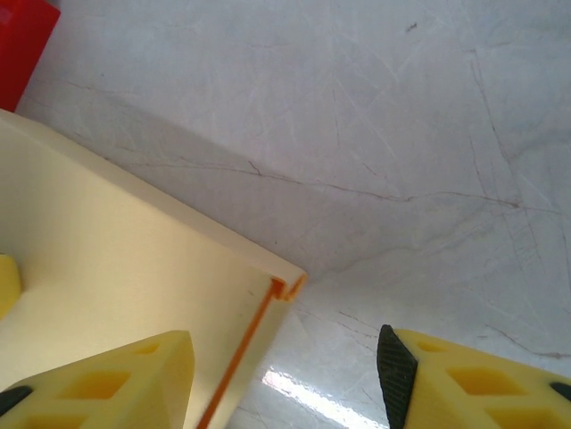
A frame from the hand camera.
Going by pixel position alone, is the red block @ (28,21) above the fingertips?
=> yes
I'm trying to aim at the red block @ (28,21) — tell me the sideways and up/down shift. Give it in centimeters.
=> 11.9 left / 8.2 up
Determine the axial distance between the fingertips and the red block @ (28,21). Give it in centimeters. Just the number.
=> 11.6
